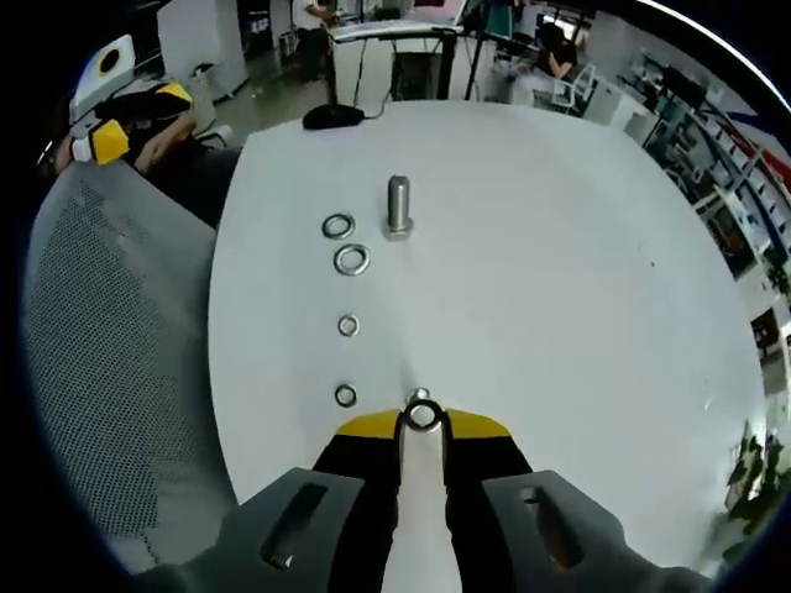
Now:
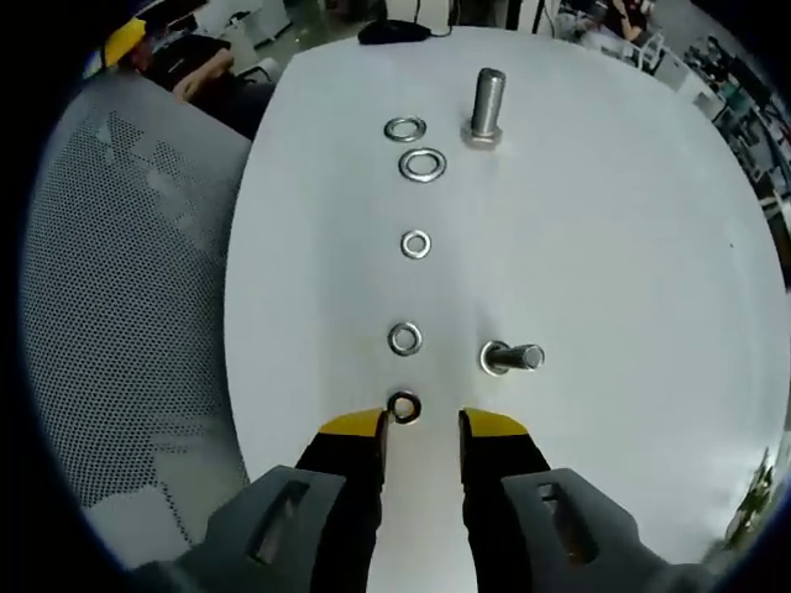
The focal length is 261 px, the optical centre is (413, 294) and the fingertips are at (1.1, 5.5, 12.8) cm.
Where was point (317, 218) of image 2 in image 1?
[274, 307]
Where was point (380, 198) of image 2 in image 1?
[319, 291]
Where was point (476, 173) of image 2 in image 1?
[395, 261]
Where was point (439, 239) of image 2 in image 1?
[367, 319]
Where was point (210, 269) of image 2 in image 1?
[192, 345]
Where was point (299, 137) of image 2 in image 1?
[255, 233]
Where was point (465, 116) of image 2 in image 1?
[383, 214]
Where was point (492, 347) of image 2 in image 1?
[413, 396]
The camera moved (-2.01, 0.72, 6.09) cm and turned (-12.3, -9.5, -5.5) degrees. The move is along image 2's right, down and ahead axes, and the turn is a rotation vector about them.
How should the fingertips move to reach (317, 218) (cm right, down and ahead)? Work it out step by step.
Match in image 1: (274, 307)
Lens distortion: too large to triangulate
Depth by eye: about 17.5 cm
Right of the camera: about -7.0 cm
Down from the camera: about -5.6 cm
From the fingertips = (right, down, depth) - fingertips = (-7.0, -5.6, 17.5) - (1.1, 5.5, 12.8) = (-8.1, -11.1, 4.7) cm
Would the fingertips close on that exact spot? no
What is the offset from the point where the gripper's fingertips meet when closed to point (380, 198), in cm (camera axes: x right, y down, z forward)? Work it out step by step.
Match in image 1: (319, 291)
Lens distortion: too large to triangulate
Depth by eye: about 17.5 cm
Right of the camera: about -2.4 cm
Down from the camera: about -6.8 cm
From the fingertips = (right, down, depth) - fingertips = (-2.4, -6.8, 17.5) - (1.1, 5.5, 12.8) = (-3.5, -12.3, 4.7) cm
Would the fingertips close on that exact spot? no
